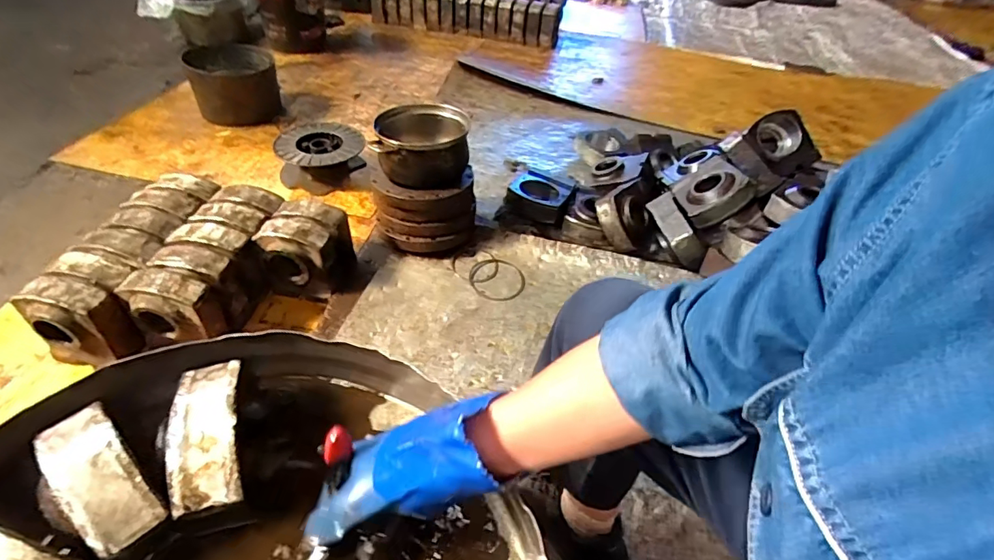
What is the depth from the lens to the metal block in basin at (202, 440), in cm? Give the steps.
Opposite edges: (200, 368), (203, 510)
Physical size parallel to the image plane ≈ 14.4 cm
Apparent size = sqrt((203 - 200)^2 + (510 - 368)^2) = 142 px
Focal length ≈ 500 px
Depth = focal length * physical size / apparent size = 500 * 14.4 / 142 = 50.7 cm
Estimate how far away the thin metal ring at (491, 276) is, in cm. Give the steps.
Opposite edges: (467, 279), (526, 279)
Physical size parallel to the image plane ≈ 14.5 cm
Apparent size = 526 - 467 = 59 px
Depth = focal length * physical size / apparent size = 500 * 14.5 / 59 = 122.9 cm
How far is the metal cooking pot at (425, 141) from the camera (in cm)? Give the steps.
Opposite edges: (369, 146), (468, 146)
Physical size parallel to the image plane ≈ 23.9 cm
Apparent size = 468 - 369 = 99 px
Depth = focal length * physical size / apparent size = 500 * 23.9 / 99 = 120.7 cm
